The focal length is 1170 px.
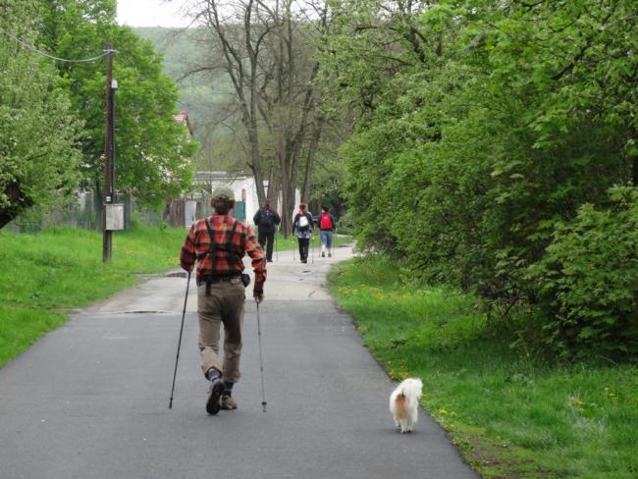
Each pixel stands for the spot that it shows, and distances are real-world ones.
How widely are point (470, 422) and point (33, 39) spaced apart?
1978 cm

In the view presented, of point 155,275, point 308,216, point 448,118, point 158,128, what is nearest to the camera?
point 448,118

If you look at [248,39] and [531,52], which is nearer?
[531,52]

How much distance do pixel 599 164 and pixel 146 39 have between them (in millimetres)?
46836

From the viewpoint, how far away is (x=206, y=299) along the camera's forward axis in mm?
9930

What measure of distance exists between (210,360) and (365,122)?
16428 mm

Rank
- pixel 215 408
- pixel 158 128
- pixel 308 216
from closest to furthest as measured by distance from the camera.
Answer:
pixel 215 408
pixel 308 216
pixel 158 128

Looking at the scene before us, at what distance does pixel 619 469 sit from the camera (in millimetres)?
7168

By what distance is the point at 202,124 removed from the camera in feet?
197

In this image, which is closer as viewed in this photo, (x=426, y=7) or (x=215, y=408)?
(x=215, y=408)

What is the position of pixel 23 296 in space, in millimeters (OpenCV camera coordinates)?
(-5457, 1059, 21625)

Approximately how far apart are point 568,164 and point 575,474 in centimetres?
548

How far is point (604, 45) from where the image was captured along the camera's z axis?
10.4 meters

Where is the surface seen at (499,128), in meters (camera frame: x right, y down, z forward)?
(1.93, -1.20, 12.59)

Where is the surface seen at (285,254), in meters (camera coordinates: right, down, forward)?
(-1.24, 0.56, 42.91)

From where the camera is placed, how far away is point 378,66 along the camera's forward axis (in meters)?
25.5

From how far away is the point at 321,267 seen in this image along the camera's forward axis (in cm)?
3372

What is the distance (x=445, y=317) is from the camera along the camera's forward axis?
15.8 m

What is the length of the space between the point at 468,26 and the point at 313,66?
47.2 meters

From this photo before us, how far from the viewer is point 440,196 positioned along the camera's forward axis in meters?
13.4

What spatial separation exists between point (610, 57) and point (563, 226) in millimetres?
1867

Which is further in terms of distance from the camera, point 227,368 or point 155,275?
point 155,275

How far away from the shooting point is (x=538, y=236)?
11.8 metres
